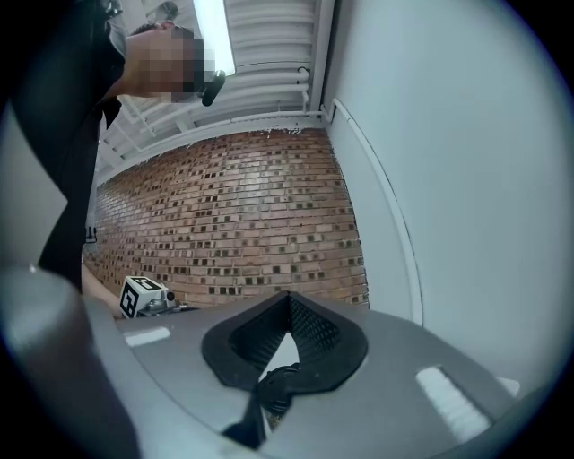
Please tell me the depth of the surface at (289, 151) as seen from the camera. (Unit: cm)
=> 110.2 cm
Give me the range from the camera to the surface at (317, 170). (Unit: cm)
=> 103.6 cm
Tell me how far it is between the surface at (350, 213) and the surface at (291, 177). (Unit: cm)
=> 51.4 cm
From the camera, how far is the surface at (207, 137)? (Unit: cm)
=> 120.8 cm
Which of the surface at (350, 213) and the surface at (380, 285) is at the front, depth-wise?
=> The surface at (380, 285)
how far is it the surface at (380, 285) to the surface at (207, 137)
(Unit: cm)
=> 201.3 cm
